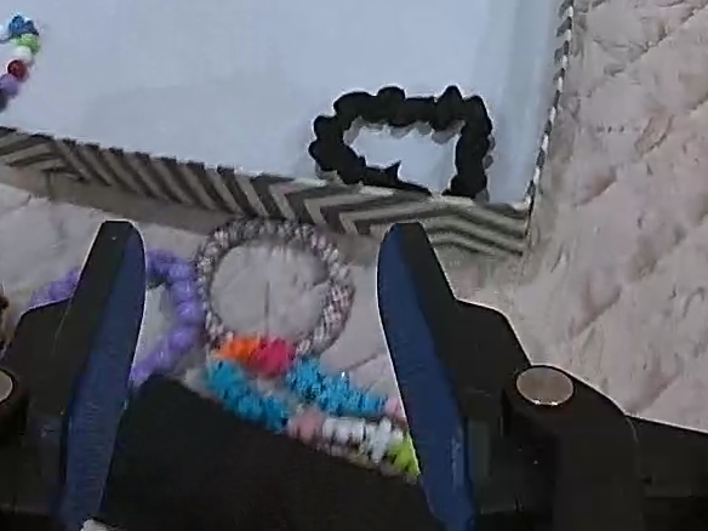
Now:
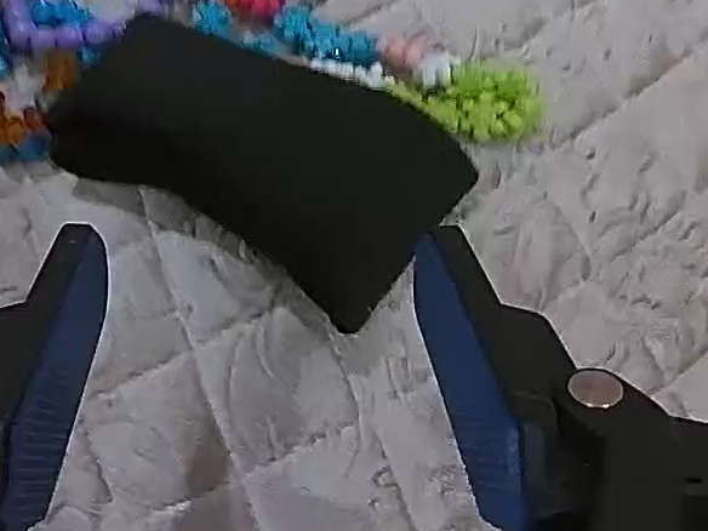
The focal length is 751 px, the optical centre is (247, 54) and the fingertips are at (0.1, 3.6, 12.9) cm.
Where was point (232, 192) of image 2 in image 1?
out of view
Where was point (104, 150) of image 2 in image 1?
[132, 508]
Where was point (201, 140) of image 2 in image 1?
[223, 503]
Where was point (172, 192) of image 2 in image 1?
out of view
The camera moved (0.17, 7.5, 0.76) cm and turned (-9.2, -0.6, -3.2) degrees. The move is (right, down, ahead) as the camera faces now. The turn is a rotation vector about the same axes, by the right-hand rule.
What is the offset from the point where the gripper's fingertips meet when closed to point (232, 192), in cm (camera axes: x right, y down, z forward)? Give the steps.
In image 1: out of view, so can't triangulate
Estimated depth ~ 17.7 cm
Right of the camera = (x - centre x) * depth / focal length = (232 - 247) * 17.7 / 751 = -0.4 cm
Down from the camera = (y - centre y) * depth / focal length = (192 - 54) * 17.7 / 751 = 3.3 cm
Offset = (right, down, depth) - fingertips = (-0.4, 3.3, 17.7) - (0.1, 3.6, 12.9) = (-0.5, -0.3, 4.8) cm
Is that point where the fingertips would close? no
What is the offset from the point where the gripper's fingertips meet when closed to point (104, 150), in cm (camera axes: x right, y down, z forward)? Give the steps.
In image 1: (132, 508)
Lens distortion: too large to triangulate
Estimated depth ~ 19.7 cm
Right of the camera = (x - centre x) * depth / focal length = (104 - 247) * 19.7 / 751 = -3.8 cm
Down from the camera = (y - centre y) * depth / focal length = (150 - 54) * 19.7 / 751 = 2.5 cm
Offset = (right, down, depth) - fingertips = (-3.8, 2.5, 19.7) - (0.1, 3.6, 12.9) = (-3.9, -1.1, 6.8) cm
Is that point where the fingertips would close? no
